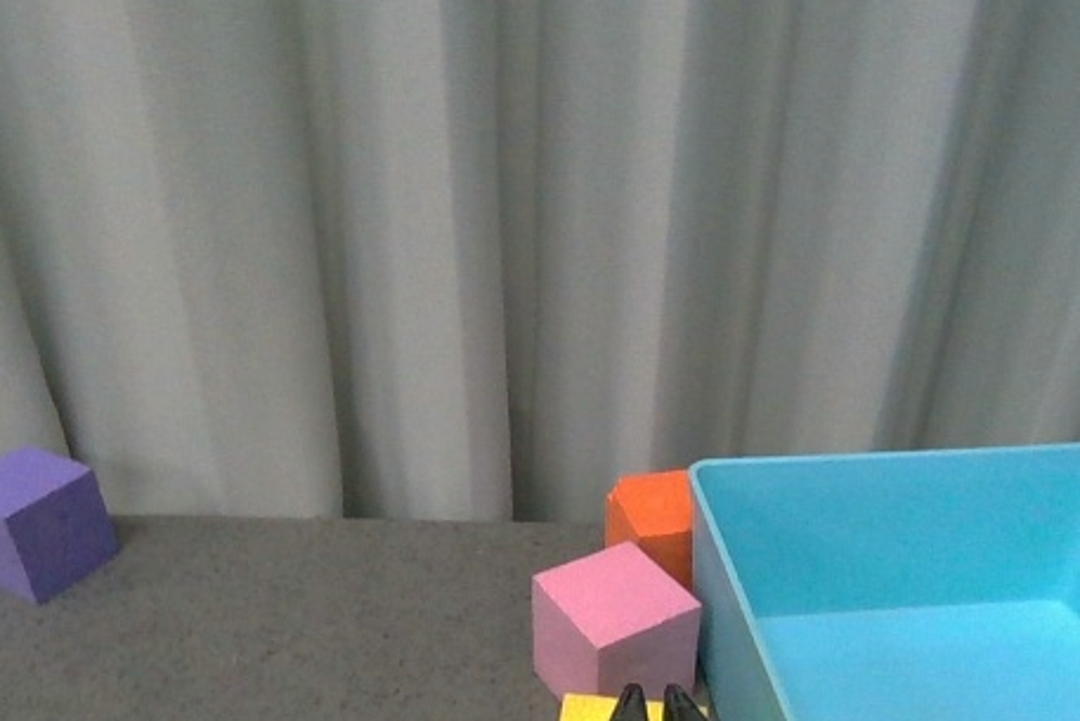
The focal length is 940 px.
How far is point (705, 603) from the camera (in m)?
0.462
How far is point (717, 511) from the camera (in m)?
0.493
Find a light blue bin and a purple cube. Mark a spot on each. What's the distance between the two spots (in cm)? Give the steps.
Light blue bin: pixel (1010, 674), depth ~ 48.7 cm
Purple cube: pixel (27, 516), depth ~ 52.2 cm
Gap across the image ~ 53.7 cm
Depth gap = 52.2 - 48.7 = 3.5 cm
Distance = sqrt(gap across the image**2 + depth gap**2) = sqrt(53.7**2 + 3.5**2) = 53.8 cm
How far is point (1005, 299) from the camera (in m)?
0.585
